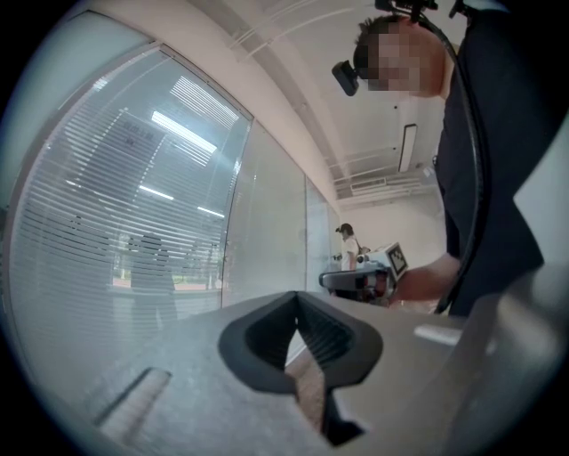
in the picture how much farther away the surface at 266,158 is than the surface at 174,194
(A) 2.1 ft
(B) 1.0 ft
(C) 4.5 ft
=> (A) 2.1 ft
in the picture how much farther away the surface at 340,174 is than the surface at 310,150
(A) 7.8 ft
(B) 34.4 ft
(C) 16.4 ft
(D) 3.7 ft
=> (D) 3.7 ft
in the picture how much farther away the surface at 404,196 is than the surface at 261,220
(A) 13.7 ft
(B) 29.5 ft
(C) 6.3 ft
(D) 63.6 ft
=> (C) 6.3 ft
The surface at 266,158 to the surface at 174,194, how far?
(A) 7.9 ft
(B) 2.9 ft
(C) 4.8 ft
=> (B) 2.9 ft
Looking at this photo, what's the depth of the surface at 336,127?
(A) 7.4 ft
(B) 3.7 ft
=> (A) 7.4 ft
